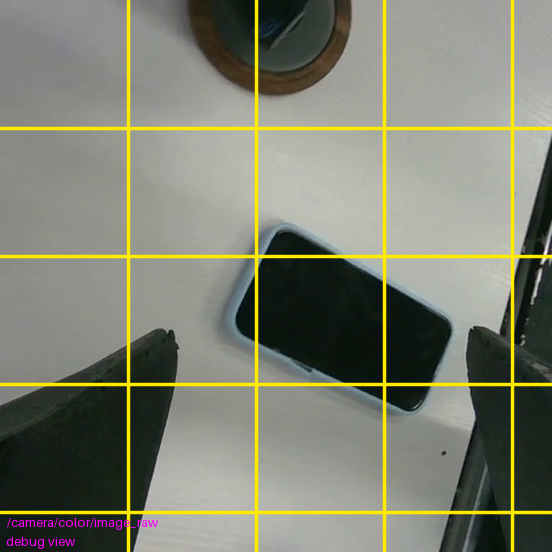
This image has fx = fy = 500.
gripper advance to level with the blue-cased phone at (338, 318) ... 96 millimetres
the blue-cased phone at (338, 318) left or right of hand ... right
